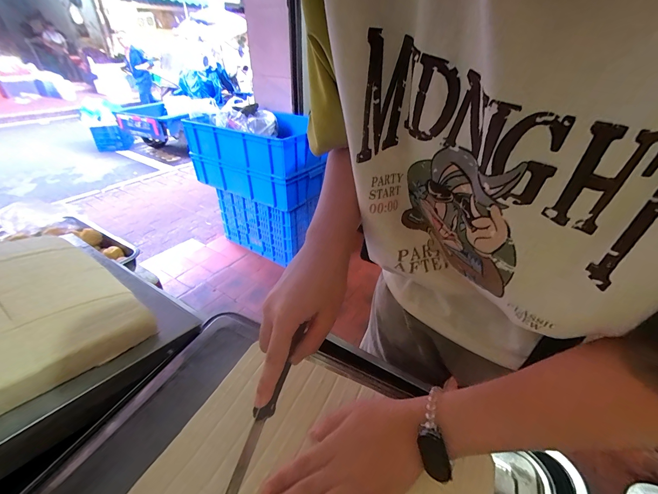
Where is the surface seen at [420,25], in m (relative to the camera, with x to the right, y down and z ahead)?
(0.058, -0.141, 0.192)

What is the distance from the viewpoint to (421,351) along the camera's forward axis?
1.559 ft

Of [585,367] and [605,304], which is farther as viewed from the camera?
[585,367]

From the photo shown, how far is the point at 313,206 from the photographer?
5.312 ft

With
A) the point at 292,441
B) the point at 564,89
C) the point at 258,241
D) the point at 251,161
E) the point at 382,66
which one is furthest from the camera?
the point at 258,241

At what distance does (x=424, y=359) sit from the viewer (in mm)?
480

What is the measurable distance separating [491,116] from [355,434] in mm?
291

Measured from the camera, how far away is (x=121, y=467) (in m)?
0.324

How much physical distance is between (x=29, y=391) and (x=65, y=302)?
11.8 centimetres

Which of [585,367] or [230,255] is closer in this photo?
[585,367]

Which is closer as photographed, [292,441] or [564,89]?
[564,89]

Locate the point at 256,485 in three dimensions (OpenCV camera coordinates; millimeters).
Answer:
(-69, 227, 287)

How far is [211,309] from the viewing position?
147.2 cm

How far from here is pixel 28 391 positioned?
32.0cm

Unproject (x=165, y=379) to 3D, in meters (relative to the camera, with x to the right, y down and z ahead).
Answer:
(-0.215, 0.175, 0.397)

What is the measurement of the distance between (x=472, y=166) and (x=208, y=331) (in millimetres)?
427

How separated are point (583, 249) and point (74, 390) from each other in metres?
0.518

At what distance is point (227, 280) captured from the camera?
164.1cm

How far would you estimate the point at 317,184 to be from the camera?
159.4cm

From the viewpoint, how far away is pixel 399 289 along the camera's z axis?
1.446 ft

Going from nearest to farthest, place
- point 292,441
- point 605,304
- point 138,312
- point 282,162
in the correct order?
point 605,304, point 292,441, point 138,312, point 282,162

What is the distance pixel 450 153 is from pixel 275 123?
1.631 metres

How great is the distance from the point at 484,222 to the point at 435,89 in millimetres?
96
